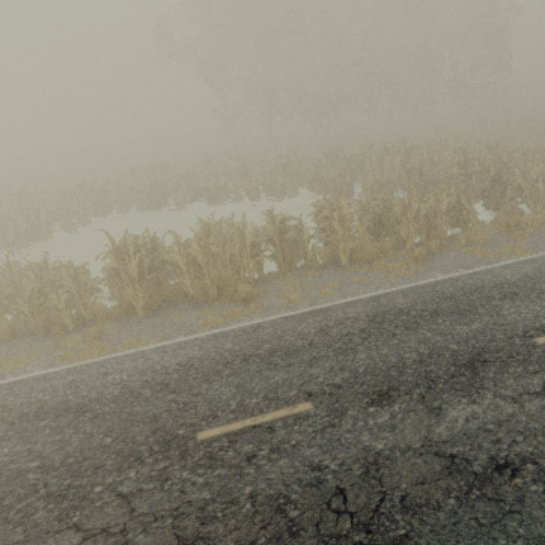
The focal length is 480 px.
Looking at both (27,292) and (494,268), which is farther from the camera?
(27,292)

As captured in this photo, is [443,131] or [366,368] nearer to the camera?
[366,368]

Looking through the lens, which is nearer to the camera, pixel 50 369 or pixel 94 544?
pixel 94 544

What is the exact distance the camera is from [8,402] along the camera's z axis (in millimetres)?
9070

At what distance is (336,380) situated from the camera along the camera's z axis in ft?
25.7

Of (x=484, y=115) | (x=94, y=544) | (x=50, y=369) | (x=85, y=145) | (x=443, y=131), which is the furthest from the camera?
(x=85, y=145)

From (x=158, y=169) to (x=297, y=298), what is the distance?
1977cm

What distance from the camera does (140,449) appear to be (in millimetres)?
7036

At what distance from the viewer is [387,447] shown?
616 centimetres

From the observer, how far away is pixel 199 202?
27.0 m

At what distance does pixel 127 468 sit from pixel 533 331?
7048 mm

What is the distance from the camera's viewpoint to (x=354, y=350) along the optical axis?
8637 mm

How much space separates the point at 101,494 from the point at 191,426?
5.02 feet

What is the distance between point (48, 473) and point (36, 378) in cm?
337

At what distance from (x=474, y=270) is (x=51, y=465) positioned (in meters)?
9.63

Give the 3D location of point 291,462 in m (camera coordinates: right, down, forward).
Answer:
(0.26, 2.55, 6.23)

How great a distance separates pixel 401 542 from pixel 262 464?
211cm

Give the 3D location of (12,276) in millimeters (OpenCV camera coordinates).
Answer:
(-7701, 201, 15366)

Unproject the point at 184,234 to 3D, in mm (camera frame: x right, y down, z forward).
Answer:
(-3847, -1624, 22435)

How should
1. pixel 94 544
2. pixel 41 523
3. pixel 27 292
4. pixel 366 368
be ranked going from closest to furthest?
pixel 94 544, pixel 41 523, pixel 366 368, pixel 27 292

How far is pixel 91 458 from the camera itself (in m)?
7.05

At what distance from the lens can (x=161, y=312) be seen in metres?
12.4
